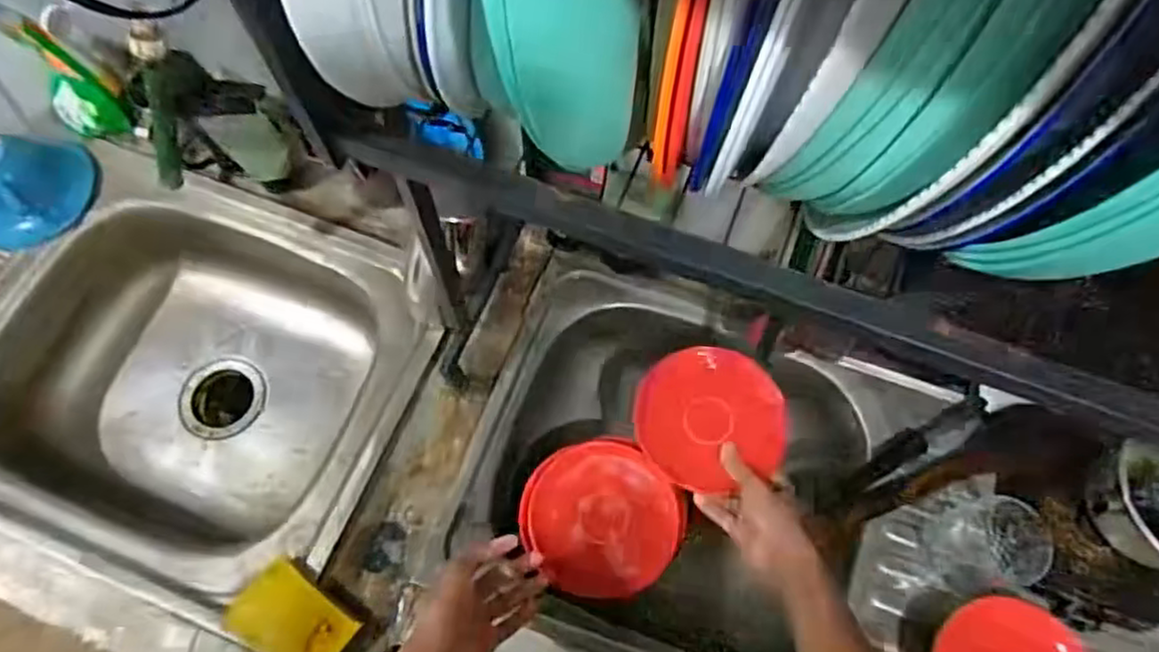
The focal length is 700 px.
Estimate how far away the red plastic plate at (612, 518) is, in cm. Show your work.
Edges: (517, 518), (686, 518)
Actual size: about 18.1 cm
Size in pixels = 686 - 517 = 169 px
Distance = focal length * actual size / size in pixels = 700 * 18.1 / 169 = 75.0 cm
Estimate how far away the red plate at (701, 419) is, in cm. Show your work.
Edges: (632, 419), (788, 419)
Actual size: about 16.6 cm
Size in pixels = 788 - 632 = 156 px
Distance = focal length * actual size / size in pixels = 700 * 16.6 / 156 = 74.5 cm
